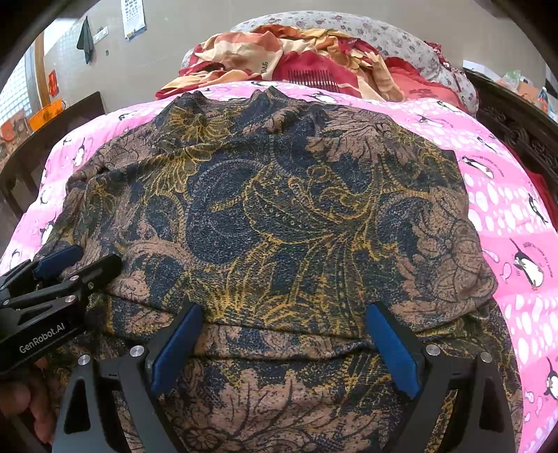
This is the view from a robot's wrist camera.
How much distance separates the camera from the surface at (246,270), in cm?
12 cm
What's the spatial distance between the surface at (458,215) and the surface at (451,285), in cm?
6 cm
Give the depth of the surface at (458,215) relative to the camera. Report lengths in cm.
12 cm
